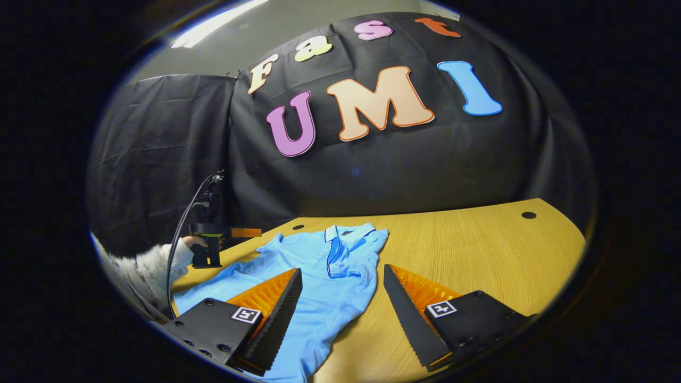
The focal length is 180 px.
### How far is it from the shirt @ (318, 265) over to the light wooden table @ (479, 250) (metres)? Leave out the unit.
0.37

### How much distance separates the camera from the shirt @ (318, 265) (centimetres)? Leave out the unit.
37

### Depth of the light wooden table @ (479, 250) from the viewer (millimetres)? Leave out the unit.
259

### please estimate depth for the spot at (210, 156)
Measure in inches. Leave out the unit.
31

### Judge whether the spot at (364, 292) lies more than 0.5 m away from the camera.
no

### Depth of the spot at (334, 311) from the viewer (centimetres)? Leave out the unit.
21

